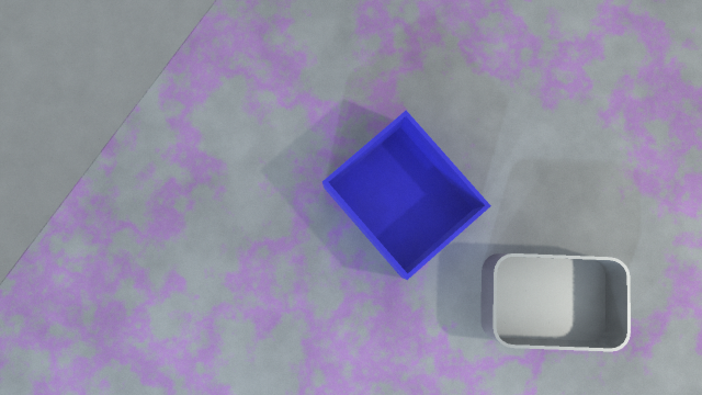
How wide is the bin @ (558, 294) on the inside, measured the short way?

0.07 metres

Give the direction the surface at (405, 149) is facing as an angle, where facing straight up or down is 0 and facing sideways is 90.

0 degrees

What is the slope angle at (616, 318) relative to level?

90 degrees

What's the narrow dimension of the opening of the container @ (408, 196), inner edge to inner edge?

0.08 metres

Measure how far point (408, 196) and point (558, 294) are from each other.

0.16 metres

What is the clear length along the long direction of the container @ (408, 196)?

0.10 metres

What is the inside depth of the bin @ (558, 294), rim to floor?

0.04 metres

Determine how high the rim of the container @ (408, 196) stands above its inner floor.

0.04 metres

